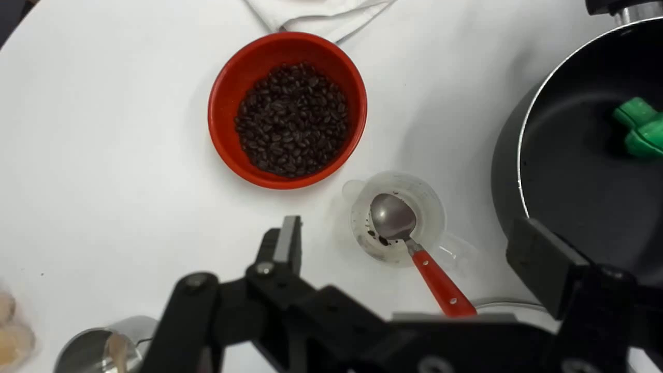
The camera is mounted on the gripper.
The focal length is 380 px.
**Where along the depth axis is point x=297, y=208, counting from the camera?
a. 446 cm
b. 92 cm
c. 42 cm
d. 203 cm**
c

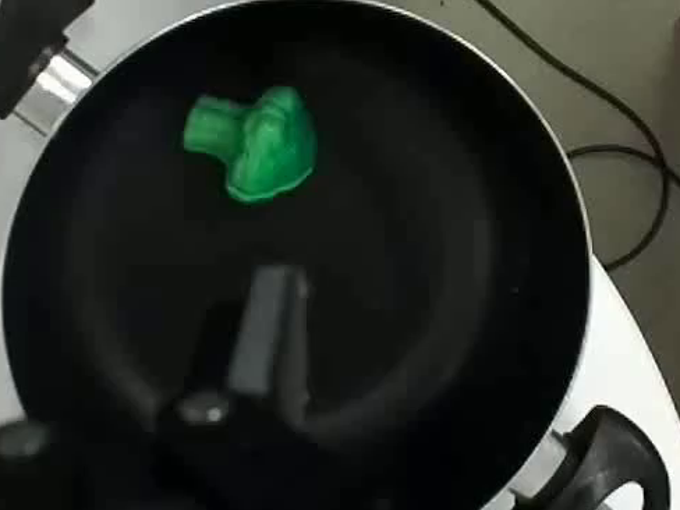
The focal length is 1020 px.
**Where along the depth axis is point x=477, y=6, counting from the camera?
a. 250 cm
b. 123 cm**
b

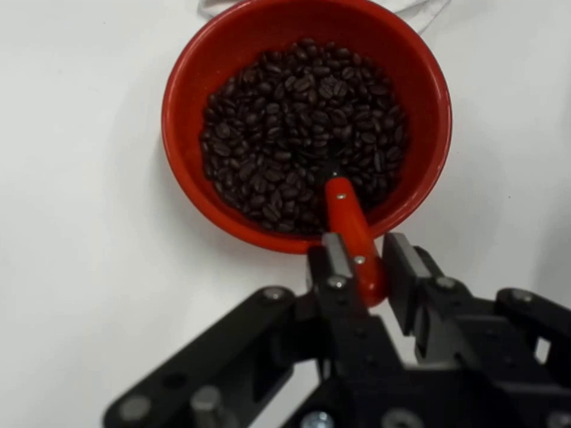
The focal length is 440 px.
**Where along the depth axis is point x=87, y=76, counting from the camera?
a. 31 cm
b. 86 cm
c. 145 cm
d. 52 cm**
a

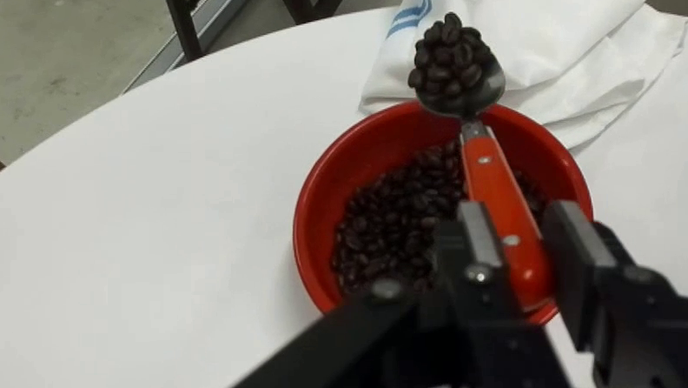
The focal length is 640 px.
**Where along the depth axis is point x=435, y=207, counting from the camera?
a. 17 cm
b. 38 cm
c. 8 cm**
b

